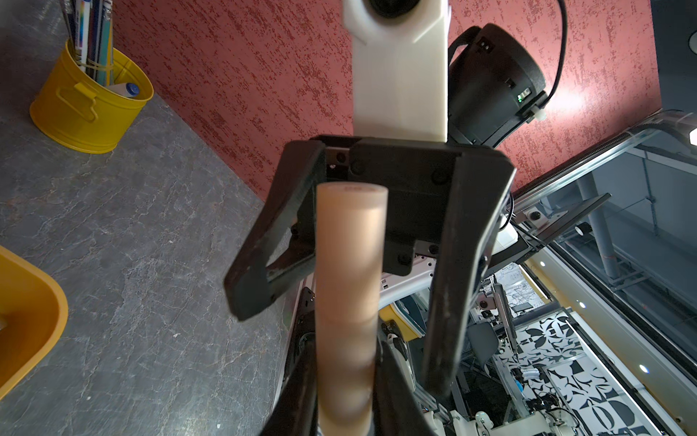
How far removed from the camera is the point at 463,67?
0.163 meters

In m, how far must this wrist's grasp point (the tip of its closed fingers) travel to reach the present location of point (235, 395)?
0.367

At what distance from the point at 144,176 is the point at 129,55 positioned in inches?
14.09

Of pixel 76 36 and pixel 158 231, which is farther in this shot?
pixel 158 231

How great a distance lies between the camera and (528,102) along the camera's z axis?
0.166 metres

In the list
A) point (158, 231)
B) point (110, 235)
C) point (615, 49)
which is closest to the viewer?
point (110, 235)

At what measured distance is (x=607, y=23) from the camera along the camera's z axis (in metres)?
0.534

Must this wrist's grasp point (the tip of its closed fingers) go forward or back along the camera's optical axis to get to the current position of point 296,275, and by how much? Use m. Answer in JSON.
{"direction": "forward", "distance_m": 0.019}

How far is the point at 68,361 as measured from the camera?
24.7 cm

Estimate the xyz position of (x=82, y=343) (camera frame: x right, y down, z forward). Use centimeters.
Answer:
(-28.2, 12.8, 26.1)

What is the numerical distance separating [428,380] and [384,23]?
11.6cm

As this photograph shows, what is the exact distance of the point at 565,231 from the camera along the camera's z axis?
0.577m

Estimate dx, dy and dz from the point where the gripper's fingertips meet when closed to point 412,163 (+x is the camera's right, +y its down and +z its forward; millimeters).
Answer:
(32, -74, 21)

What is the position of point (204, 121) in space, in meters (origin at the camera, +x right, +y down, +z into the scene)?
(-0.368, -0.230, 0.638)

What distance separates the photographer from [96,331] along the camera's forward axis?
0.903 feet

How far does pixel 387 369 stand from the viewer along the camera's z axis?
0.251ft

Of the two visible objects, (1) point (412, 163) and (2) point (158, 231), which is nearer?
(1) point (412, 163)

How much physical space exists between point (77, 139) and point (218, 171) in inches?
9.99

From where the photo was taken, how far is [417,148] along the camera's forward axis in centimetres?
11.3

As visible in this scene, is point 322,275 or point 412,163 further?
point 412,163

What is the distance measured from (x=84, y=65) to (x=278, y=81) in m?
0.356

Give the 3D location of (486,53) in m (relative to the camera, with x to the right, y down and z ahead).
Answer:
(0.089, -0.096, 0.154)

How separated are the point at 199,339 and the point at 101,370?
0.354ft

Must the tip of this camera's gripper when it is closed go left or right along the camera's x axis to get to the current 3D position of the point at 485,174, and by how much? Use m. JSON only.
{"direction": "right", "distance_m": 0.054}

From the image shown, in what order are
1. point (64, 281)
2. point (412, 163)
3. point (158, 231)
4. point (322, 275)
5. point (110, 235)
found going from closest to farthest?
point (322, 275)
point (412, 163)
point (64, 281)
point (110, 235)
point (158, 231)

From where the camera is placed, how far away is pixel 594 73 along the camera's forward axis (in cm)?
58.0

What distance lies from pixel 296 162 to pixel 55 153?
43.1 centimetres
